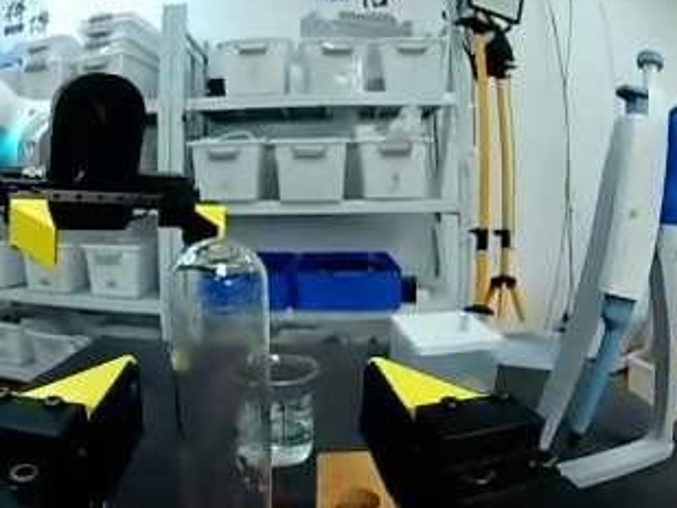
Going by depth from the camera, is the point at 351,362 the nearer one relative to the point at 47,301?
Yes.

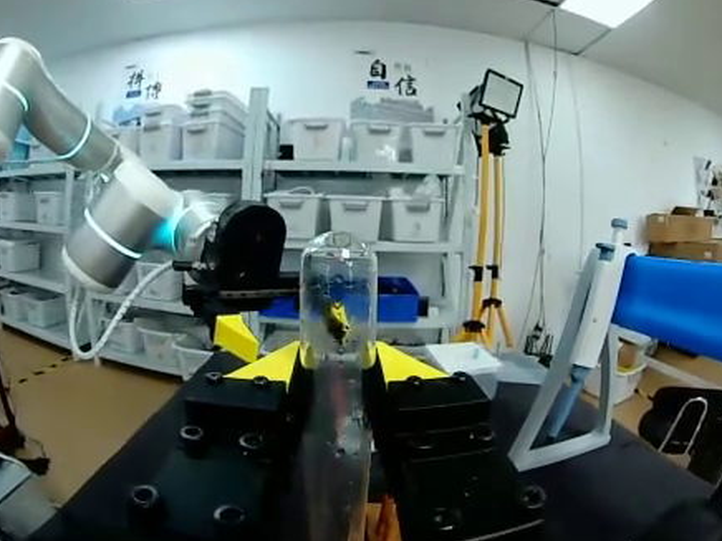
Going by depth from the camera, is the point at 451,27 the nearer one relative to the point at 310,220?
No.

